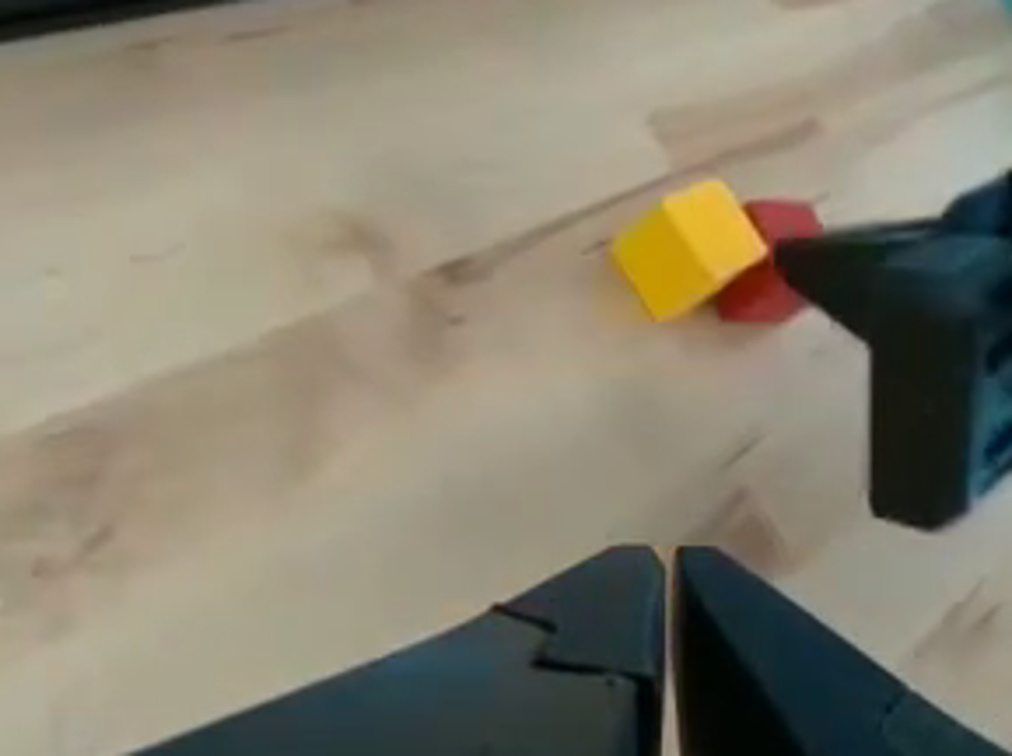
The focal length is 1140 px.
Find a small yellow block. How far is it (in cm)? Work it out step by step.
Position in the image: (695, 246)
Endpoints: (630, 284), (745, 210)
Span in the image = √((745 - 630)² + (284 - 210)²) = 137 px
Actual span ≈ 4.3 cm
Depth = focal length × actual span / span in the image = 1140 × 4.3 / 137 = 35.8 cm
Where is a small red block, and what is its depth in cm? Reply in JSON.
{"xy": [754, 302], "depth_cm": 37.1}
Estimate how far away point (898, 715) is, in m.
0.071
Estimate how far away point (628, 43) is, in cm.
41.1
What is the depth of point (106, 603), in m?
0.242
